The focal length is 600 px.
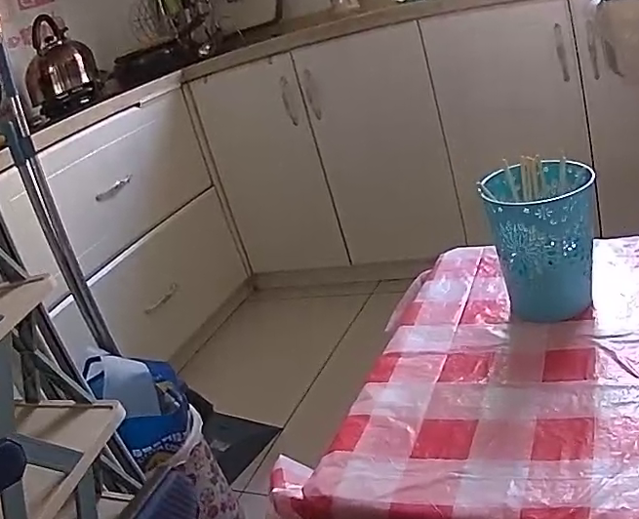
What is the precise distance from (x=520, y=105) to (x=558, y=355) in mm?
958

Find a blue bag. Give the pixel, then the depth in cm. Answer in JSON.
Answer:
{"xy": [143, 403], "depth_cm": 96.5}

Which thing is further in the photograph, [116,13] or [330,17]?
[116,13]

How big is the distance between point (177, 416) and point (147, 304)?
72.3cm

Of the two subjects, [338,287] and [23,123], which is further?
[338,287]

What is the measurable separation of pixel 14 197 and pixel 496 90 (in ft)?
3.837

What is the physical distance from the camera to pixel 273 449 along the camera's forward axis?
129.3 cm

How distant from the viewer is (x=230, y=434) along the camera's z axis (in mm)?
1378

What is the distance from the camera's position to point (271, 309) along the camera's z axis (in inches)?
74.84

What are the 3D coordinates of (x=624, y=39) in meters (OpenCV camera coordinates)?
(0.617, -0.480, 1.088)

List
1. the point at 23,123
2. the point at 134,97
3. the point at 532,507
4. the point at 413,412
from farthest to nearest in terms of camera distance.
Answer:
the point at 134,97 > the point at 23,123 > the point at 413,412 > the point at 532,507

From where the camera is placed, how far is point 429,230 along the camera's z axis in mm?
1670

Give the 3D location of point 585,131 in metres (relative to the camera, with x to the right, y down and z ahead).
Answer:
(0.636, -0.324, 1.341)

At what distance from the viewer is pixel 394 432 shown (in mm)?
568

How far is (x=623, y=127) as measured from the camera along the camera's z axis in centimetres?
129.0

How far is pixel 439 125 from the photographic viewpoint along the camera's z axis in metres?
1.509

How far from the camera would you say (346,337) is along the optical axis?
1.614 meters

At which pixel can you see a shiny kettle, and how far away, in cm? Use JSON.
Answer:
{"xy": [58, 66], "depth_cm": 165.4}

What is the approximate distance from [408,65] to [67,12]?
4.441 ft
